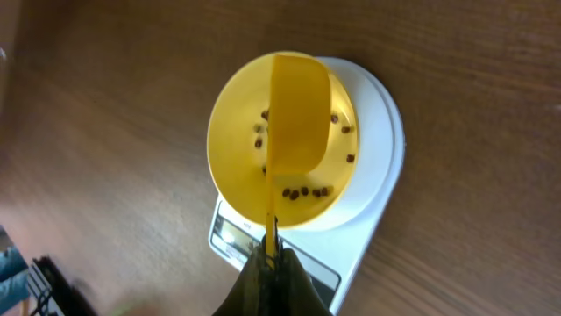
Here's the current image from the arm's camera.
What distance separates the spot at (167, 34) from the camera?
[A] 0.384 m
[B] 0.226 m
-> A
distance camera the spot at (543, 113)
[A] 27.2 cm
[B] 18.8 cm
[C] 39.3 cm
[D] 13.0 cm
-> B
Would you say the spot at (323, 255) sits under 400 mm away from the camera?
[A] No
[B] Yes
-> B
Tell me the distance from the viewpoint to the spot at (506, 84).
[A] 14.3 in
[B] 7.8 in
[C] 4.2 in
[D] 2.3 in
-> B
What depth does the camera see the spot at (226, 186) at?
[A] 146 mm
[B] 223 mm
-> B
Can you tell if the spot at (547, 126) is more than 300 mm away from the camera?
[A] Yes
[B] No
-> B
